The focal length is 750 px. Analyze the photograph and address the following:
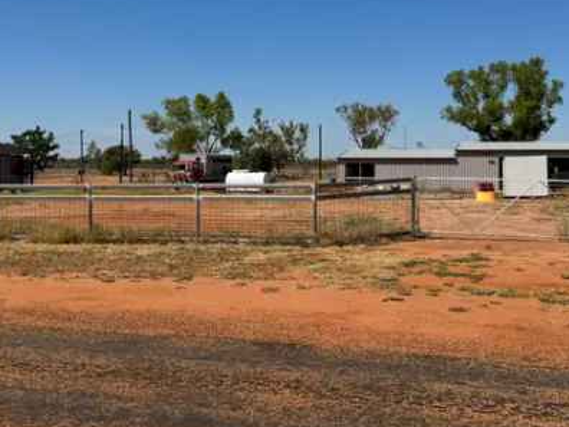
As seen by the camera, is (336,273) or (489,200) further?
(489,200)

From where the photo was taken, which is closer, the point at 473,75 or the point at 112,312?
the point at 112,312

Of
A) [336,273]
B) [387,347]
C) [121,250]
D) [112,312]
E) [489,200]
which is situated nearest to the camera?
[387,347]

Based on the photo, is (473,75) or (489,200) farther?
(473,75)

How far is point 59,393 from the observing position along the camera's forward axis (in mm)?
6025

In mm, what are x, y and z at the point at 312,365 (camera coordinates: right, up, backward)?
(248, -1346, -6828)

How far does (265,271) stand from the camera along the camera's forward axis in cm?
1281

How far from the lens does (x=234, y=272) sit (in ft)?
41.4

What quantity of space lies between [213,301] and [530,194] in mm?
32715

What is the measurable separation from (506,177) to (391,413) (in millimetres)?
37312

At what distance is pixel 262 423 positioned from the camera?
209 inches

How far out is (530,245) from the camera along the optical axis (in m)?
16.7

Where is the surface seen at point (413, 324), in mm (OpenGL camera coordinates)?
(1428, -1221, -8515)

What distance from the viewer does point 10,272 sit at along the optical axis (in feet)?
42.1

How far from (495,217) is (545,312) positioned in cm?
1486

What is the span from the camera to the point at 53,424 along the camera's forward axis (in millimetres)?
5310

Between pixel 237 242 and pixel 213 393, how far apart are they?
35.3 ft

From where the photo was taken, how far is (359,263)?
1365 cm

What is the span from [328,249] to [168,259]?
348 centimetres

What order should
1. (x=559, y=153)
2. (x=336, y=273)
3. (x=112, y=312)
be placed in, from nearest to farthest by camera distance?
(x=112, y=312), (x=336, y=273), (x=559, y=153)

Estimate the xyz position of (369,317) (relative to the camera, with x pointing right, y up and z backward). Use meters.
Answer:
(1.00, -1.21, -8.98)

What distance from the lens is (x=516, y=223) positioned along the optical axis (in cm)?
2347

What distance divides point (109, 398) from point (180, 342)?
190 centimetres
